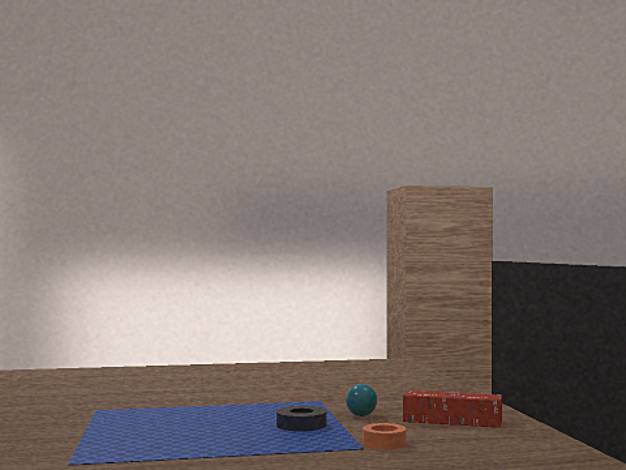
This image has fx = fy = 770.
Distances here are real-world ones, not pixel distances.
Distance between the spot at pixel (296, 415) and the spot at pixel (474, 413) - 23.5 centimetres
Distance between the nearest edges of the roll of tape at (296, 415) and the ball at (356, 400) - 4.7 centimetres
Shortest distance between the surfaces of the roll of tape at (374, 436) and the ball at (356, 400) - 10.8 centimetres
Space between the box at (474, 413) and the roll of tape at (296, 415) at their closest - 10.5 centimetres
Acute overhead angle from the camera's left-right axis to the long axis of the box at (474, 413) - 18 deg
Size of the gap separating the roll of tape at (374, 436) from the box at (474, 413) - 9.6 centimetres
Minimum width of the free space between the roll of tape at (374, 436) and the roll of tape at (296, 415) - 7.9 centimetres
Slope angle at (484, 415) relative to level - 90 deg
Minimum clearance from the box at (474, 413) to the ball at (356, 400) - 4.1 centimetres
